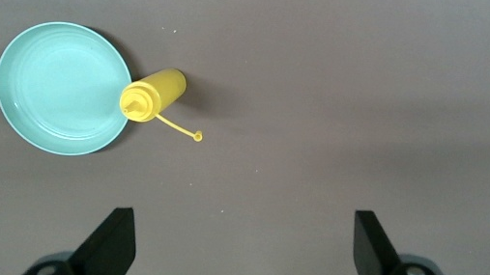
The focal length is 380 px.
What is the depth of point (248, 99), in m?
0.568
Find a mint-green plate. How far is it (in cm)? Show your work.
Pixel: (63, 76)
Edge pixels: (54, 152), (70, 23)
Size in the image = √((70 − 54)² + (152 − 23)²) = 130 px
True size ≈ 19.6 cm
Distance = focal length × true size ÷ size in the image = 380 × 19.6 ÷ 130 = 57.3 cm
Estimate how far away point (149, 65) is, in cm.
56.0
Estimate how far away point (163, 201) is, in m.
0.598
